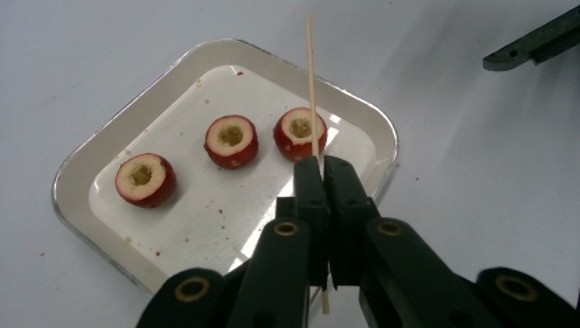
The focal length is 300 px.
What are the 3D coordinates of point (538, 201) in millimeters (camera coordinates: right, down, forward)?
(144, 22, 171)

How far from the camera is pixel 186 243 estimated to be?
0.157 metres

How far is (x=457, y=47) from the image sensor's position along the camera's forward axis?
22.9 centimetres

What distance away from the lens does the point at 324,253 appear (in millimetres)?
78

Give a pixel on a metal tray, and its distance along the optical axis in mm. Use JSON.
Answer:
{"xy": [88, 164], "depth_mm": 168}

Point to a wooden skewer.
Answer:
(311, 82)

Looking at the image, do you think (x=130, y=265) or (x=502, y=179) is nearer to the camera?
(x=130, y=265)

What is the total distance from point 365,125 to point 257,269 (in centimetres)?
14.7

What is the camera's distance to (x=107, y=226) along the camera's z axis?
16.0 centimetres

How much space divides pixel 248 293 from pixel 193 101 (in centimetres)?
17.1

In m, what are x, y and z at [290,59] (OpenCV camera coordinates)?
(0.000, -0.079, 0.222)

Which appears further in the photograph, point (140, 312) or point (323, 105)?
point (323, 105)

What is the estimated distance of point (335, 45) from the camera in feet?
0.754

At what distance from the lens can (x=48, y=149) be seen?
185 mm

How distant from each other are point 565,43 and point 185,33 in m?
0.236

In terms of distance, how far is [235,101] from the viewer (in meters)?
0.200

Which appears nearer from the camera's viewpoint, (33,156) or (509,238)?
(509,238)

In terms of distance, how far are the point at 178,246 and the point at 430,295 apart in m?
0.136

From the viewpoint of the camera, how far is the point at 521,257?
0.515 feet
